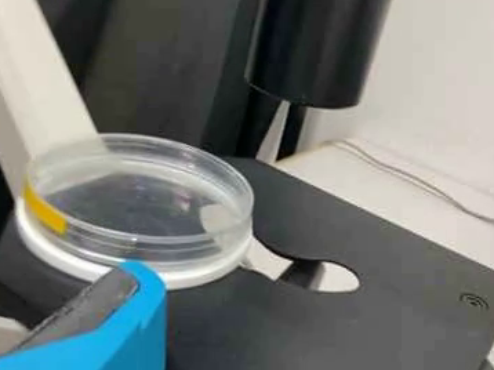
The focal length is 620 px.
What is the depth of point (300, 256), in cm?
28.4
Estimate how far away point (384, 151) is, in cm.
97.6
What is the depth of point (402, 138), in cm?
96.4
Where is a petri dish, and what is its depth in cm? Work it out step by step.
Position in the image: (108, 200)
Opposite edges: (22, 198), (250, 221)
Apparent size = sqrt((250 - 22)^2 + (221 - 198)^2) = 229 px
True size ≈ 8.9 cm
Depth = focal length * true size / apparent size = 620 * 8.9 / 229 = 24.1 cm
